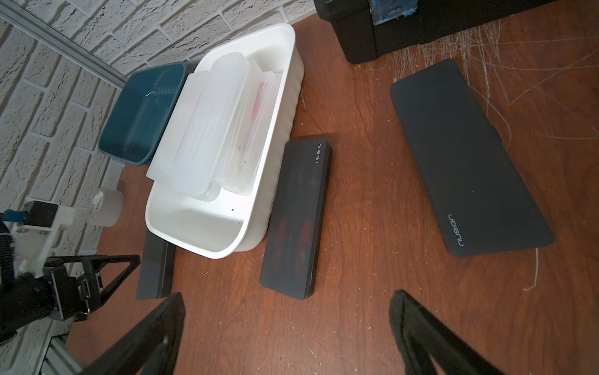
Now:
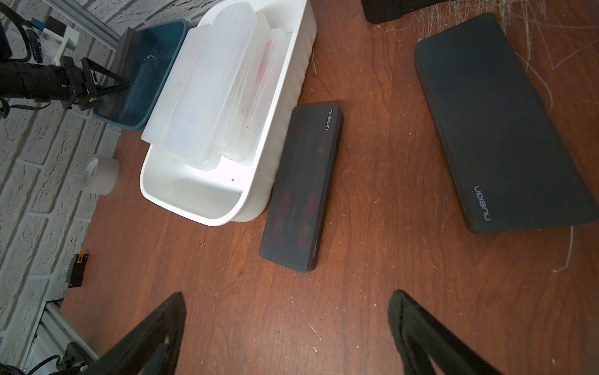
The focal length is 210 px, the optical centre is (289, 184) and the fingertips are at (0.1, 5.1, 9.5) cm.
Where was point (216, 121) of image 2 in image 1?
[216, 160]
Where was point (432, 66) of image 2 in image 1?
[406, 105]
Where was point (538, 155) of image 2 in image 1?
[499, 186]
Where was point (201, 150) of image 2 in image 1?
[202, 187]
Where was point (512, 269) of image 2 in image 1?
[488, 289]
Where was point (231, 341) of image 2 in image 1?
[235, 369]
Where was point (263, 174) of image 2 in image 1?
[261, 205]
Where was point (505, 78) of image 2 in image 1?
[467, 117]
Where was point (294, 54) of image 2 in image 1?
[284, 94]
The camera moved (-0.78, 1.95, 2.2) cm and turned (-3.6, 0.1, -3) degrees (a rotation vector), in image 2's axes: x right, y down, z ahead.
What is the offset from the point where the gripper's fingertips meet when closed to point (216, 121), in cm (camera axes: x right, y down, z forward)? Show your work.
Match in image 1: (216, 160)
Lens distortion: small, but non-square pixels can throw off triangulation
Depth ≈ 27.1 cm
Right of the camera ≈ -9.3 cm
Down from the camera ≈ -7.5 cm
Offset = (right, down, depth) - fingertips = (-9.3, -7.5, 27.1) - (0.1, 5.1, 9.5) = (-9.4, -12.6, 17.6) cm
Would closing now pinch that exact spot? no
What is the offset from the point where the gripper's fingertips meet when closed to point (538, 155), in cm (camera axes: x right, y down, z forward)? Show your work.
Match in image 1: (499, 186)
Lens distortion: small
With the camera's turn undone = (499, 186) rotated by (3.6, -0.1, 3) degrees = (498, 184)
Disparity in x = 498 - 538 = -40 px
Pixels from centre = 498 - 289 = 209 px
Depth = (focal length × move right - pixels from centre × move ahead) / disparity = (210 × (-0.78) - 209 × 2.2) / (-40) = (-163.8 - 459.8) / (-40) = -623.6 / (-40) = 15.6 cm
Right of the camera ≈ 18.6 cm
Down from the camera ≈ -2.0 cm
Offset = (right, down, depth) - fingertips = (18.6, -2.0, 15.6) - (0.1, 5.1, 9.5) = (18.5, -7.1, 6.1) cm
Would closing now pinch that exact spot? no
